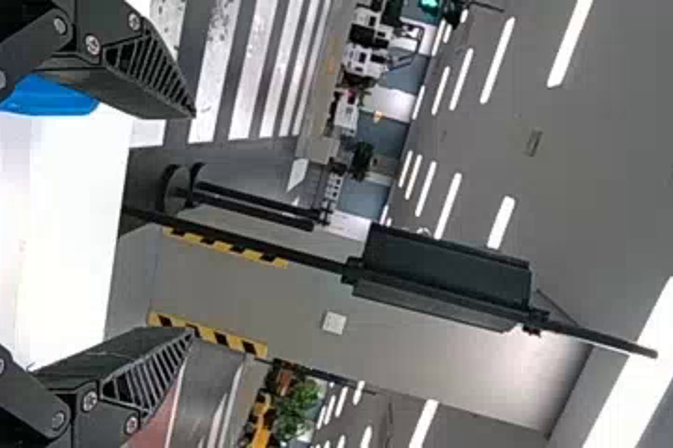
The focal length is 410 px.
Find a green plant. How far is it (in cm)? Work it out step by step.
Location: (294, 406)
Edges: (276, 407), (308, 411)
Apparent size = sqrt((308 - 276)^2 + (411 - 407)^2) = 32 px
Real size ≈ 63.8 cm
Depth = focal length * real size / apparent size = 410 * 63.8 / 32 = 817.4 cm
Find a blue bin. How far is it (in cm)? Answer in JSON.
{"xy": [40, 98], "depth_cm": 27.4}
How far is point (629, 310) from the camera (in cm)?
220.6
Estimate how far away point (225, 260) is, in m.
2.44
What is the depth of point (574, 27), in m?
3.81
